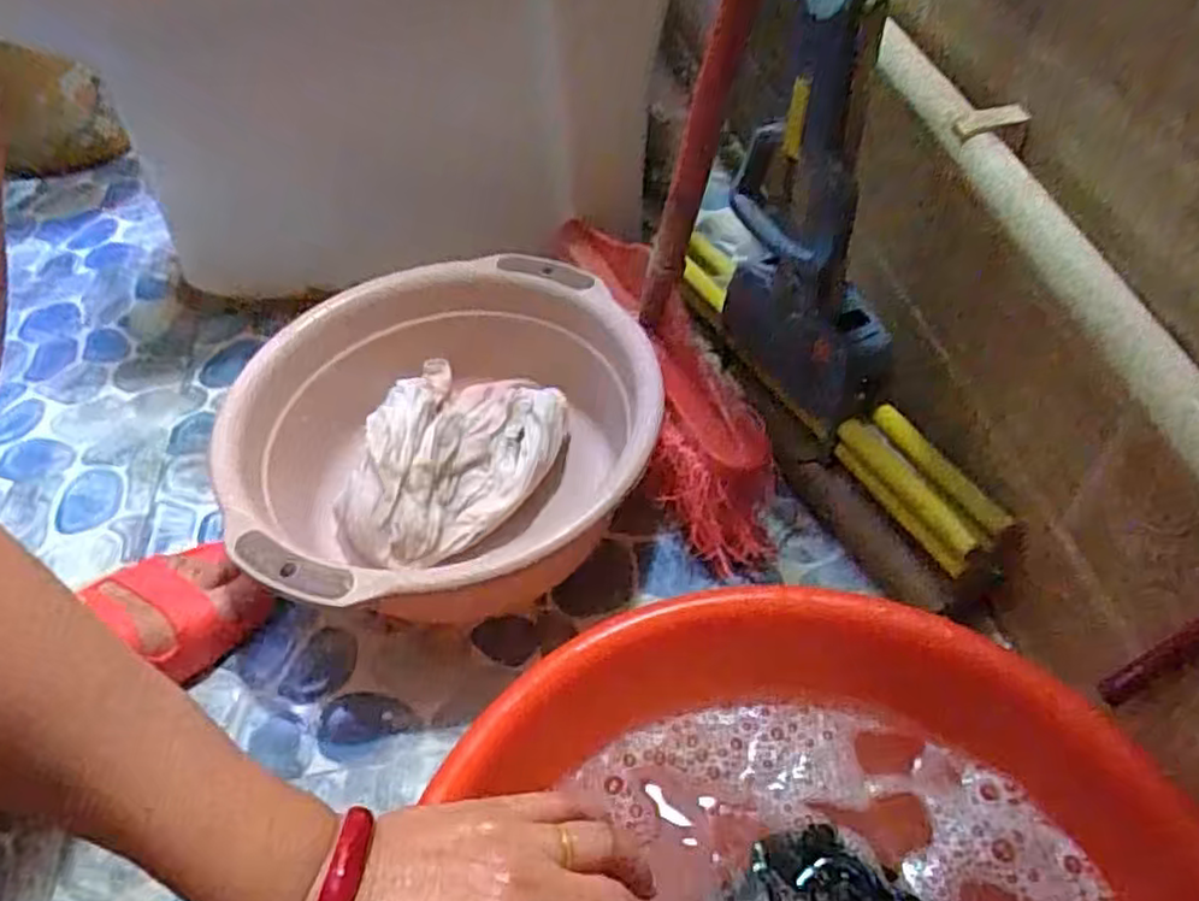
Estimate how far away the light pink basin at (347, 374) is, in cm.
60.7
